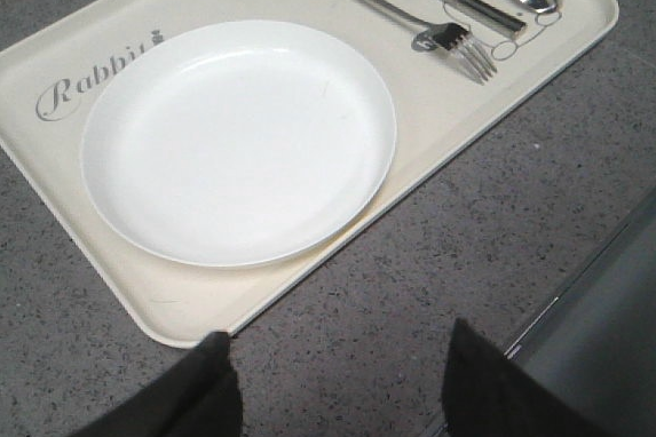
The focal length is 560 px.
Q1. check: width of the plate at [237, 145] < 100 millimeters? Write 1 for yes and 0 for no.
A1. 0

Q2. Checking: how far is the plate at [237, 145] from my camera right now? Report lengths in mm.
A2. Depth: 348 millimeters.

